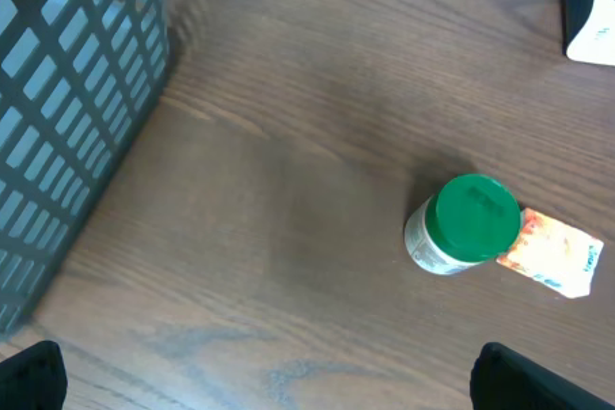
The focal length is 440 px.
The camera depth at the jar is 33.1 centimeters.
Compared with the fingertips, the jar sits off to the side by 14.8 centimeters to the right.
